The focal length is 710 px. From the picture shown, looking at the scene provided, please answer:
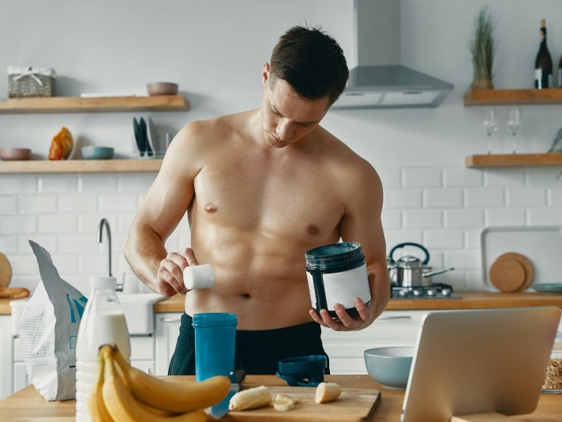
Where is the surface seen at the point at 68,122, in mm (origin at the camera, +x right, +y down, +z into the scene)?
(-1202, -497, 3972)

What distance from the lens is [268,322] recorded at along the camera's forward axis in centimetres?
198

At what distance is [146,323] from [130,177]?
1.05 metres

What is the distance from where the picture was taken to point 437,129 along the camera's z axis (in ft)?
12.9

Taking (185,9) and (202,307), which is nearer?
(202,307)

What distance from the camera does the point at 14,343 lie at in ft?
11.0

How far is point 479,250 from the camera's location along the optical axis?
3.88m

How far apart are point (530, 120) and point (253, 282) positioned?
252cm

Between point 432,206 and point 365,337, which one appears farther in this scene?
point 432,206

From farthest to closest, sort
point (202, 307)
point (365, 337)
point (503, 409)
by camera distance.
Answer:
point (365, 337) → point (202, 307) → point (503, 409)

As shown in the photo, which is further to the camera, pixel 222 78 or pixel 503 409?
pixel 222 78

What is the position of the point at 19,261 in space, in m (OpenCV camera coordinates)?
(-1.46, 0.28, 3.93)

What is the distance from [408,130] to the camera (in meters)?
3.93

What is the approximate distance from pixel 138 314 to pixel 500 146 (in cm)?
216

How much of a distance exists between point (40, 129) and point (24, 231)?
59cm

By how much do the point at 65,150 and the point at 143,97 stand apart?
0.53 m

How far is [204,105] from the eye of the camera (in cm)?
395

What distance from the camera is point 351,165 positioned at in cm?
206

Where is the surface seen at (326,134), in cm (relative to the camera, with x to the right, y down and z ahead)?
(14, -23, 216)

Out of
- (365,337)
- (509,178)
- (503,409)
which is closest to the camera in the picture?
(503,409)

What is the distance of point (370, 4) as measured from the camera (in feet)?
12.5

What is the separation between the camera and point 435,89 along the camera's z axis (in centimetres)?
349

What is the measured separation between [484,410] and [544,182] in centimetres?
289
